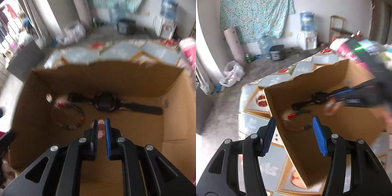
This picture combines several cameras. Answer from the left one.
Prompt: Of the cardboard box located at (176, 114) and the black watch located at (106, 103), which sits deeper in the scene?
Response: My answer is the black watch.

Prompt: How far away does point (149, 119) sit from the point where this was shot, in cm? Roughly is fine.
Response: Looks like 18 centimeters.

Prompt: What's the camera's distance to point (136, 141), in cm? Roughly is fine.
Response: Depth: 16 centimeters.

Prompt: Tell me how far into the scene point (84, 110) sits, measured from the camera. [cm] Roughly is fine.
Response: 21 centimeters.

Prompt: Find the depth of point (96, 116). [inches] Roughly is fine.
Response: Approximately 8 inches.

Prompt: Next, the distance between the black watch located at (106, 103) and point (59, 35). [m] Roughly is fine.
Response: 1.49 meters or so.

